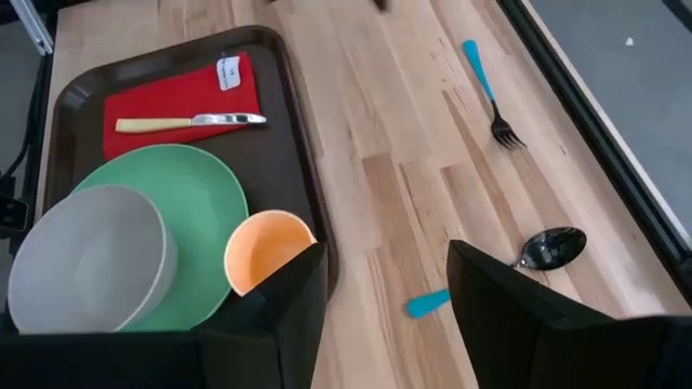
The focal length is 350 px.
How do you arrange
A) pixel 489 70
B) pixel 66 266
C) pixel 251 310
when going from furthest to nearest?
pixel 489 70
pixel 66 266
pixel 251 310

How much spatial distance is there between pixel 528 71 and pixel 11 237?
2.343 ft

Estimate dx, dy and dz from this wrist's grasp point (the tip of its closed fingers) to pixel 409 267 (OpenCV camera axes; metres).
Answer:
(0.053, 0.062, 0.287)

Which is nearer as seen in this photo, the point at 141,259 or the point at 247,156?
the point at 141,259

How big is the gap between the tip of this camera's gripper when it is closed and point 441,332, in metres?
0.30

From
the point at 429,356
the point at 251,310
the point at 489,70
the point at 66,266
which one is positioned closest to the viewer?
the point at 251,310

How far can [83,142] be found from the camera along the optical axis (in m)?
0.51

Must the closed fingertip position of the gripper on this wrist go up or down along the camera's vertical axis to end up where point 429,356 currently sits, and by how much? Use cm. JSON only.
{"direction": "down", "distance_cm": 14.5}

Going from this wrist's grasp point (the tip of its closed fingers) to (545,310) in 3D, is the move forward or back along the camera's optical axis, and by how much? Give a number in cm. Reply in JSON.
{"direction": "back", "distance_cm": 4.6}

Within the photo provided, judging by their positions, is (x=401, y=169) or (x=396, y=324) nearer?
(x=396, y=324)

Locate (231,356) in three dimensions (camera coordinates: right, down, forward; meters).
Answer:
(-0.015, 0.019, 0.043)

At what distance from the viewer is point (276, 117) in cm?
49.2

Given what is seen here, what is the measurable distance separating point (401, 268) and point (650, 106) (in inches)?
60.56

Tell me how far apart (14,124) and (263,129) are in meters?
0.41

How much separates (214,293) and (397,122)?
306 mm

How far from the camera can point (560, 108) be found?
45.5cm

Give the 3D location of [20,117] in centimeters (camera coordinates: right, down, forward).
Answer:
(-52.4, -12.4, 55.0)

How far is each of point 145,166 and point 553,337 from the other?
49.8cm

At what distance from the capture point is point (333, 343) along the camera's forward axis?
0.37 m

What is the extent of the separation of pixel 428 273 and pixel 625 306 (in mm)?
200

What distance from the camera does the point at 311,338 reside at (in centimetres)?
8.3

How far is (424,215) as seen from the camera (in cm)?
41.8

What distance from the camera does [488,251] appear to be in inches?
15.53

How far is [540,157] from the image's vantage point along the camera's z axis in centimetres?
43.2

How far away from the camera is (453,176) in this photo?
434 millimetres

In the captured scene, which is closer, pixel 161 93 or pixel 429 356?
pixel 429 356

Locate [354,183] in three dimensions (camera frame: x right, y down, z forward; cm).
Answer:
(0.1, -1.6, 44.5)
